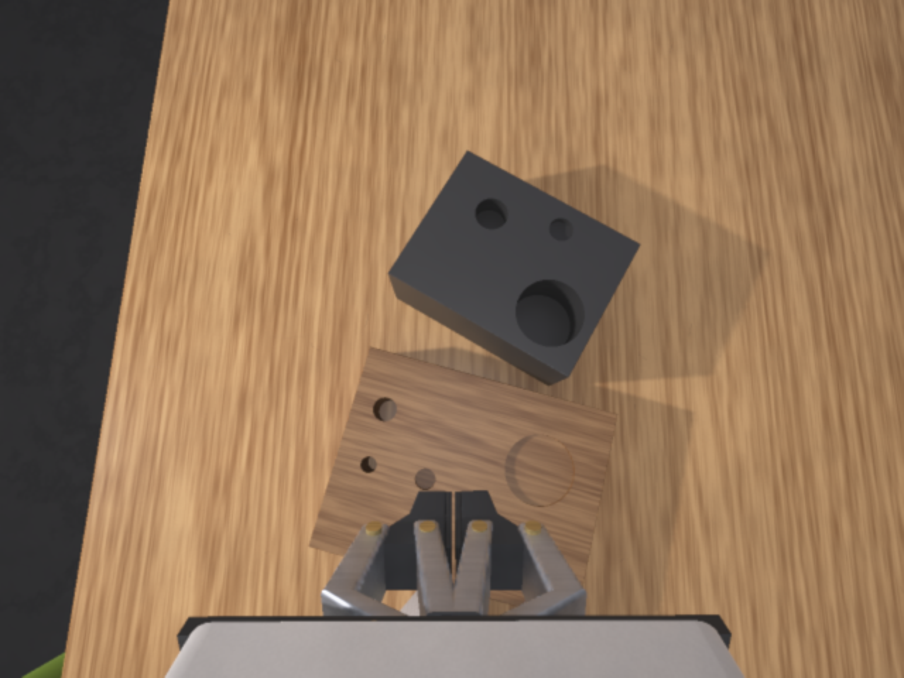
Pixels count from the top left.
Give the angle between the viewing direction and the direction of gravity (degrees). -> ~11°.
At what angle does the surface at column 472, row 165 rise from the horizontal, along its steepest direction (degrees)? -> ~0°.
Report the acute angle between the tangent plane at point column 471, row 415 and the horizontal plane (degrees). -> ~0°.
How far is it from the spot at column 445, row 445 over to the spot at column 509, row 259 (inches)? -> ~4 in.
